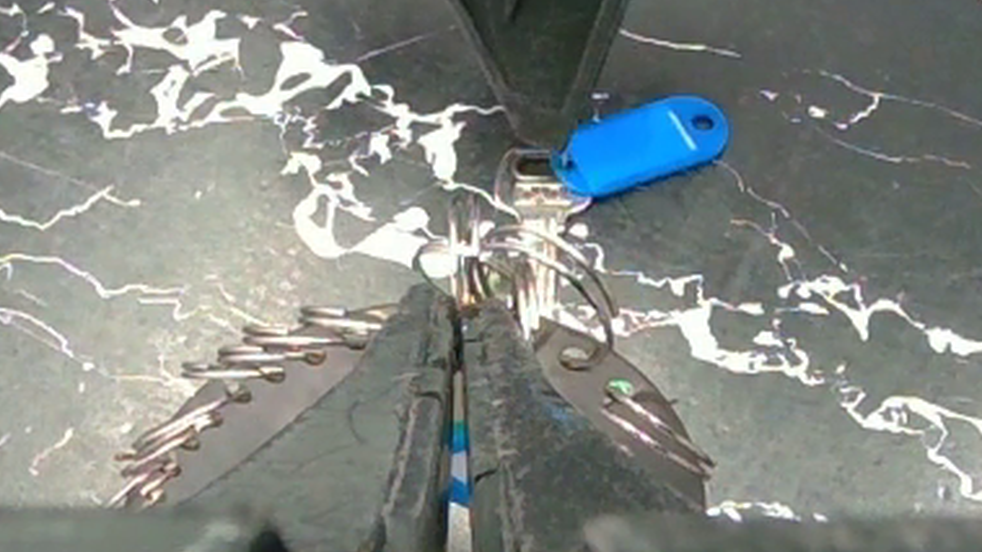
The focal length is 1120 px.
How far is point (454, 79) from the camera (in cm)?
31.6
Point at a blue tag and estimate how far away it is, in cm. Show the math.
Pixel: (667, 138)
Opposite edges: (557, 173), (725, 118)
Span in pixels = sqrt((725 - 557)^2 + (173 - 118)^2) = 177 px
Physical span: about 4.7 cm
Distance = focal length * physical span / span in pixels = 1120 * 4.7 / 177 = 29.7 cm
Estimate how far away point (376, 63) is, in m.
0.322
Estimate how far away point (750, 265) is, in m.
0.277
